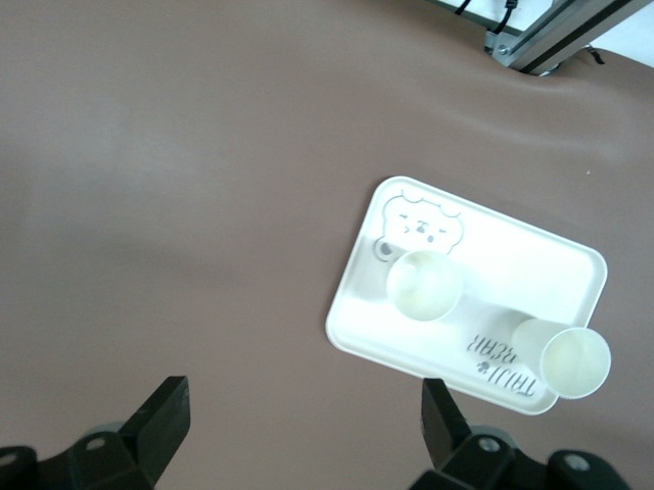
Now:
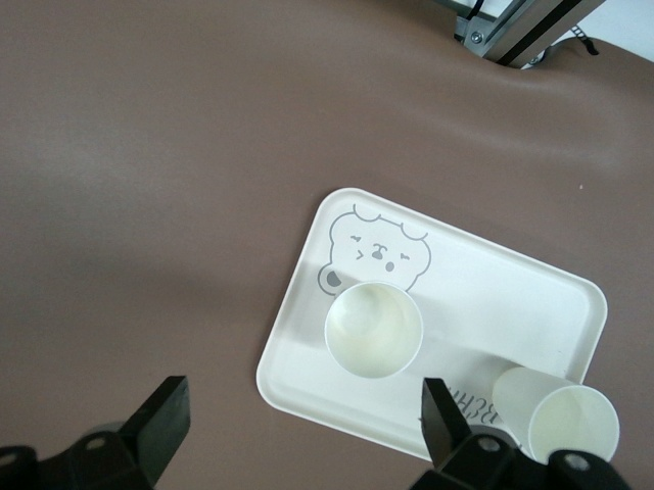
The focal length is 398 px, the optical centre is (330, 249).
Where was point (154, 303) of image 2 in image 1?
[246, 269]
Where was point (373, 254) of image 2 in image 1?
[417, 229]
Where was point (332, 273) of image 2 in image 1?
[385, 244]
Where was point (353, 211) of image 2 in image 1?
[401, 195]
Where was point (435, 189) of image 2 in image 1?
[468, 176]
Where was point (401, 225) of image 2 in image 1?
[439, 205]
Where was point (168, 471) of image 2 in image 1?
[258, 397]
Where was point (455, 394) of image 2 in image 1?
[482, 340]
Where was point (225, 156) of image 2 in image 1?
[300, 152]
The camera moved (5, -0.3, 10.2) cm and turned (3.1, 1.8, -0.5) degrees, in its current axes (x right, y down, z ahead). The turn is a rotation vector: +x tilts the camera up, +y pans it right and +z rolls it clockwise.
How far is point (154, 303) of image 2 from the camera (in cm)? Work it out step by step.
Match in image 1: (246, 269)
Lens distortion: small
Corrected for the turn = (246, 269) rotated by (-3.1, -1.8, 0.5) degrees = (232, 290)
Shift in x = 232 - 154 = 78 px
Pixels from centre = 232 - 330 = -98 px
Depth = (focal length * move right - pixels from centre * move ahead) / shift = (398 * 5 - (-98) * 10.2) / 78 = (1990 - (-999.6)) / 78 = 2989.6 / 78 = 38.3 cm
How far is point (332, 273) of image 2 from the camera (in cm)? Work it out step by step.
Match in image 1: (385, 244)
Lens distortion: small
Corrected for the turn = (385, 244) rotated by (-3.1, -1.8, 0.5) degrees = (372, 266)
Shift in x = 372 - 332 = 40 px
Pixels from centre = 372 - 330 = 42 px
Depth = (focal length * move right - pixels from centre * move ahead) / shift = (398 * 5 - 42 * 10.2) / 40 = (1990 - 428.4) / 40 = 1561.6 / 40 = 39.0 cm
